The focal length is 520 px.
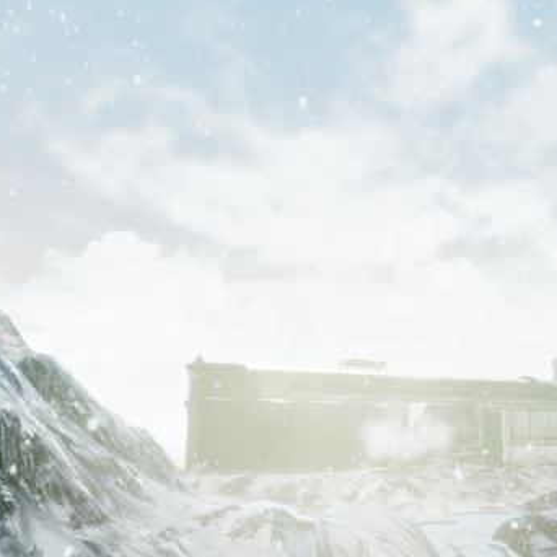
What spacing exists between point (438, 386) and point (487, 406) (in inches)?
107

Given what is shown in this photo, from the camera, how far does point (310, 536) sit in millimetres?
6832

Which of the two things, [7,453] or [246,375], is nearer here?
[7,453]

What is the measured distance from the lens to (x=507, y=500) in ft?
53.5

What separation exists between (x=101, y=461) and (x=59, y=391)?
108 inches

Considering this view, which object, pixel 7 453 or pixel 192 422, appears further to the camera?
pixel 192 422

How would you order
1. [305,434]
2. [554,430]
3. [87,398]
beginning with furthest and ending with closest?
[554,430] → [305,434] → [87,398]

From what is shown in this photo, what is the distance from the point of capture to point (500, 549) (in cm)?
998

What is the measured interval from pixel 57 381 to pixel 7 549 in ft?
17.5

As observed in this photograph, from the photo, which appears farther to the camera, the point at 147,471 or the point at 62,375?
the point at 62,375

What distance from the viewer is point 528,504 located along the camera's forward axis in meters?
14.9

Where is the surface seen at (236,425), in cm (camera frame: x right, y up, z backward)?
(-159, -595, -2024)

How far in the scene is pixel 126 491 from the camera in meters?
7.38

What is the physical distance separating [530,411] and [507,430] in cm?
159

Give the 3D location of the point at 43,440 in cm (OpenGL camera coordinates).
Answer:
(-269, -194, -620)

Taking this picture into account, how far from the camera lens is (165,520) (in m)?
6.94

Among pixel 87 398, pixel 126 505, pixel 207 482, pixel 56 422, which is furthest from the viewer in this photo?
pixel 207 482

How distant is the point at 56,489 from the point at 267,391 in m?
16.2

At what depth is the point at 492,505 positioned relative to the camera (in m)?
15.4

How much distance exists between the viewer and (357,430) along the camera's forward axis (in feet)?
69.5

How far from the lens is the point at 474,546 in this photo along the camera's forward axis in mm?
11202

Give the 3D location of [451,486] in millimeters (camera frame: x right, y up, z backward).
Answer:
(6063, -7304, -16641)

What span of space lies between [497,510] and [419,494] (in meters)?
2.55
